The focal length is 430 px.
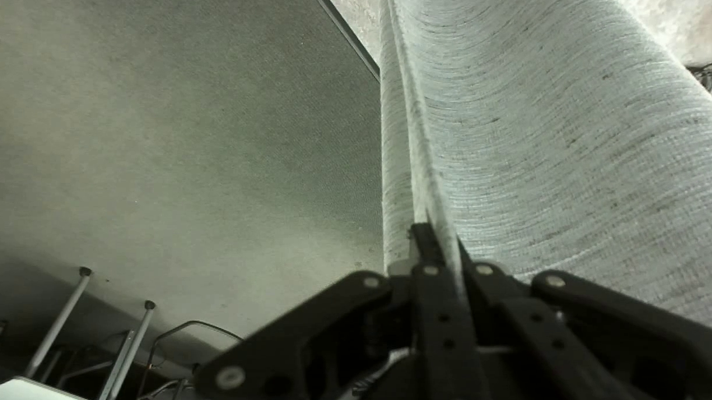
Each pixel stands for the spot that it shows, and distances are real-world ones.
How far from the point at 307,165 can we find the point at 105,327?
2.391 metres

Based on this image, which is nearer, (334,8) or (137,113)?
(334,8)

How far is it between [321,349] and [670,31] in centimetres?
187.7

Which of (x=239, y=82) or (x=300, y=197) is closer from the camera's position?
(x=239, y=82)

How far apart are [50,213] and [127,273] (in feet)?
1.933

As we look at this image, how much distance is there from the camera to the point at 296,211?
221.8 centimetres

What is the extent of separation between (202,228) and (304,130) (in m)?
0.925

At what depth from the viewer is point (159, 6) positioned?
151.5 cm

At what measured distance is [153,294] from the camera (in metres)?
2.877

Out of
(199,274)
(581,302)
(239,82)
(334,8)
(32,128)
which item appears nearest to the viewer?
(581,302)

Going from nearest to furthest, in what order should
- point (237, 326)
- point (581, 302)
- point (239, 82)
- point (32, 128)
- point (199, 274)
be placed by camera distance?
point (581, 302) → point (239, 82) → point (32, 128) → point (199, 274) → point (237, 326)

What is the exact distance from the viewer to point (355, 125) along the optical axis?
6.002 feet

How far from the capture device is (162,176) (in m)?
2.097

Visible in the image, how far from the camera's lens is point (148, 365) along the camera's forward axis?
3439 millimetres

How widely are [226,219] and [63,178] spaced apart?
82.2cm

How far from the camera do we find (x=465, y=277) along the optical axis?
0.423ft

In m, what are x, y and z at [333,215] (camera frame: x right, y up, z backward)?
(-0.118, -0.079, -2.224)

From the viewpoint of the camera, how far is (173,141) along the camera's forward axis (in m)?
1.937

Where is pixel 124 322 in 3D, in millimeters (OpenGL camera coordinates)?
(-1722, -917, -3172)

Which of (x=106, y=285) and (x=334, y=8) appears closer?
(x=334, y=8)

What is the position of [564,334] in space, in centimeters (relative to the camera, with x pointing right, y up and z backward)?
(4.5, -2.9, -9.3)

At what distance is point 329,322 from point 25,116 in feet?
7.658

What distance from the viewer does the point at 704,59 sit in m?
1.552
